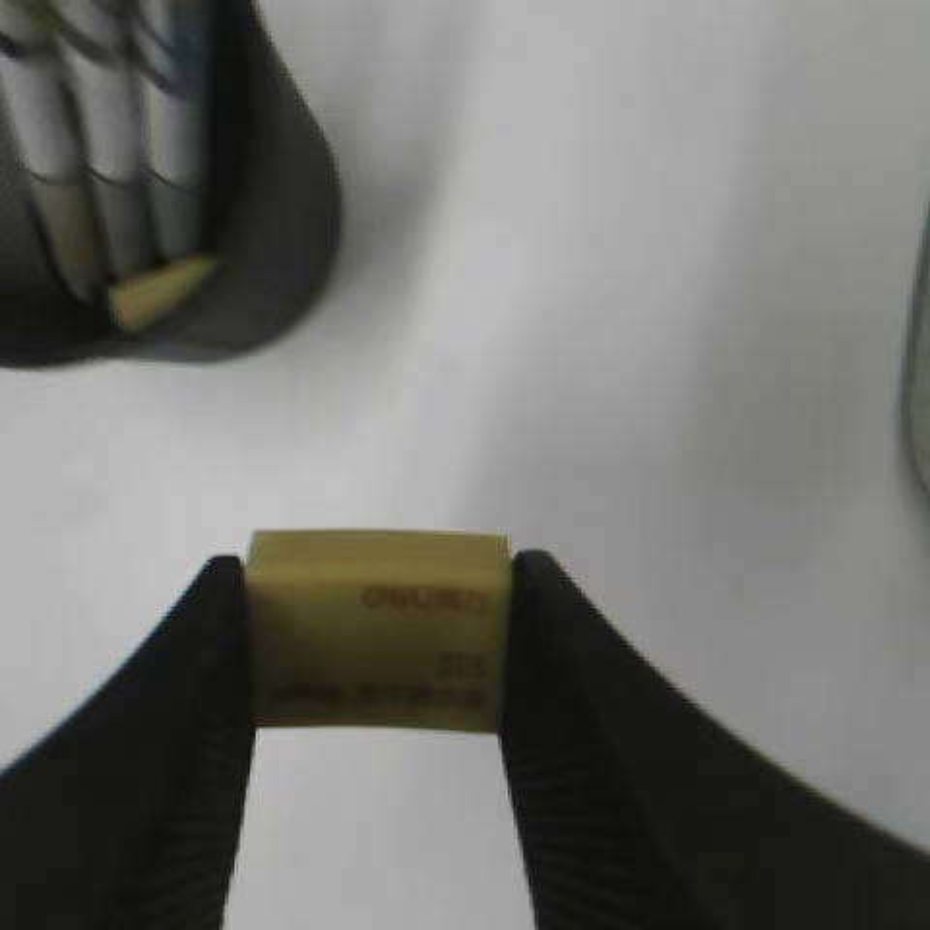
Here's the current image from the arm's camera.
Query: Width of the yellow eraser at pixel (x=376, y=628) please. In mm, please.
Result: I'd say 29 mm.
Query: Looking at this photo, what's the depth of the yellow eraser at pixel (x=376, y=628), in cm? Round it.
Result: Somewhere near 11 cm.
